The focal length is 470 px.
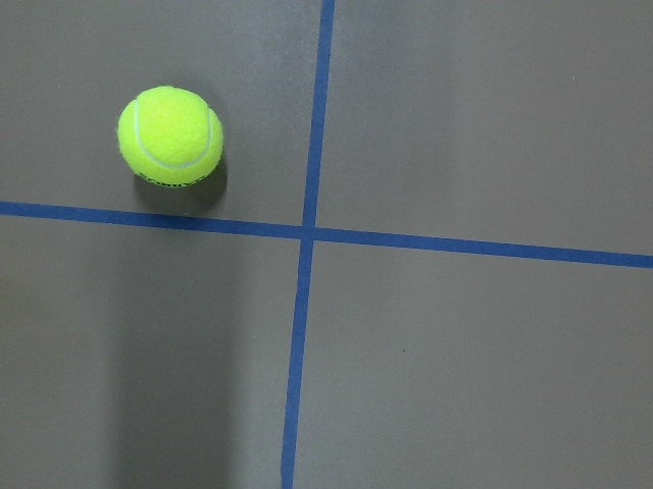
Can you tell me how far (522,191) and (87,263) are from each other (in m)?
0.341

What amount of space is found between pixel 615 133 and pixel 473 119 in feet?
0.388

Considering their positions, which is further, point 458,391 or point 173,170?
point 458,391

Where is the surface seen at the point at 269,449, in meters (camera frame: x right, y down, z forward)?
(-0.043, 0.156, 0.355)

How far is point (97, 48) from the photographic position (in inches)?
14.17

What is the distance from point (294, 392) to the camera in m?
0.358

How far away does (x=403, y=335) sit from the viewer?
14.35 inches

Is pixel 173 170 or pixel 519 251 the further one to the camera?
pixel 519 251

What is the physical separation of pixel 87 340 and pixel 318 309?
0.571 feet

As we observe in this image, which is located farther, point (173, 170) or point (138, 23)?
point (138, 23)

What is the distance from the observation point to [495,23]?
379mm

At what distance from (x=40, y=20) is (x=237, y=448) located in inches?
14.13

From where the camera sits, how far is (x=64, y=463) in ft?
1.133

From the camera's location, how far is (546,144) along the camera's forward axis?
37.8 cm

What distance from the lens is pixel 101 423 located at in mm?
348

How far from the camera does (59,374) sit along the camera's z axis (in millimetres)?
348

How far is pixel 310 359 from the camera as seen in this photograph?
35.9cm

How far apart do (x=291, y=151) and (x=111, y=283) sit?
169 mm

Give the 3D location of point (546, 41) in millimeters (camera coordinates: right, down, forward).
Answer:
(178, -164, 381)

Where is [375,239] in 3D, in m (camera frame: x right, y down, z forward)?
(0.038, -0.002, 0.366)

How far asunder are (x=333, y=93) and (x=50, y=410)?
0.320 m
